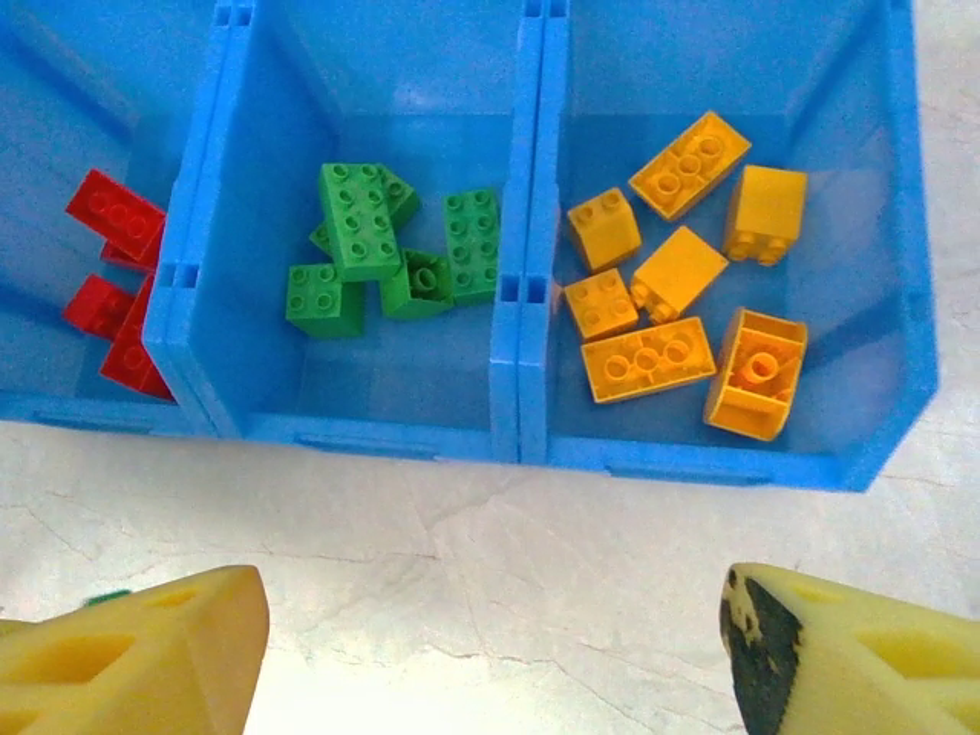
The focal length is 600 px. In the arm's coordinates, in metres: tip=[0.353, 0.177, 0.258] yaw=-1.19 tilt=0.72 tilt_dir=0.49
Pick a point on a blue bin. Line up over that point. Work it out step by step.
Blue bin: at (812, 77)
Going straight down, the gripper lands at: (535, 548)
Gap right in the picture ≈ 0.156 m
Gap up in the picture ≈ 0.241 m
Picture right, in the arm's axes = (cos(yaw), sin(yaw)) = (cos(-1.19), sin(-1.19)) = (0.372, -0.928)
Picture up, in the arm's axes = (-sin(yaw), cos(yaw)) = (0.928, 0.372)
Move = gap right · picture right + gap up · picture up = 0.156 · (0.372, -0.928) + 0.241 · (0.928, 0.372) = (0.282, -0.055) m
Target = tip + move = (0.353, 0.177) + (0.282, -0.055) = (0.635, 0.122) m
Length of the move = √(0.282² + (-0.055)²) = 0.287 m
Lined up before the move (within 0.02 m)? 0.287 ≥ 0.02, so no
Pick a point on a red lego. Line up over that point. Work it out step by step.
Red lego: at (100, 305)
Going straight down, the gripper lands at: (535, 548)
Gap right in the picture ≈ -0.254 m
Gap up in the picture ≈ 0.140 m
Picture right, in the arm's axes = (cos(yaw), sin(yaw)) = (cos(-1.19), sin(-1.19)) = (0.372, -0.928)
Picture up, in the arm's axes = (-sin(yaw), cos(yaw)) = (0.928, 0.372)
Move = gap right · picture right + gap up · picture up = -0.254 · (0.372, -0.928) + 0.140 · (0.928, 0.372) = (0.035, 0.288) m
Target = tip + move = (0.353, 0.177) + (0.035, 0.288) = (0.388, 0.465) m
Length of the move = √(0.035² + 0.288²) = 0.290 m
Lined up before the move (within 0.02 m)? 0.290 ≥ 0.02, so no
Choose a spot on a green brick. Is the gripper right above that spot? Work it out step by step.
Green brick: at (325, 307)
Going straight down, the gripper lands at: (535, 548)
Gap right in the picture ≈ -0.107 m
Gap up in the picture ≈ 0.127 m
Picture right, in the arm's axes = (cos(yaw), sin(yaw)) = (cos(-1.19), sin(-1.19)) = (0.372, -0.928)
Picture up, in the arm's axes = (-sin(yaw), cos(yaw)) = (0.928, 0.372)
Move = gap right · picture right + gap up · picture up = -0.107 · (0.372, -0.928) + 0.127 · (0.928, 0.372) = (0.078, 0.147) m
Target = tip + move = (0.353, 0.177) + (0.078, 0.147) = (0.431, 0.324) m
Length of the move = √(0.078² + 0.147²) = 0.166 m
Lined up (within 0.02 m)? 0.166 ≥ 0.02, so no
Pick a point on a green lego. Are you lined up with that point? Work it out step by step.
Green lego: at (470, 213)
Going straight down, the gripper lands at: (535, 548)
Gap right in the picture ≈ -0.031 m
Gap up in the picture ≈ 0.189 m
Picture right, in the arm's axes = (cos(yaw), sin(yaw)) = (cos(-1.19), sin(-1.19)) = (0.372, -0.928)
Picture up, in the arm's axes = (-sin(yaw), cos(yaw)) = (0.928, 0.372)
Move = gap right · picture right + gap up · picture up = -0.031 · (0.372, -0.928) + 0.189 · (0.928, 0.372) = (0.164, 0.099) m
Target = tip + move = (0.353, 0.177) + (0.164, 0.099) = (0.517, 0.276) m
Length of the move = √(0.164² + 0.099²) = 0.192 m
Lined up (within 0.02 m)? 0.192 ≥ 0.02, so no
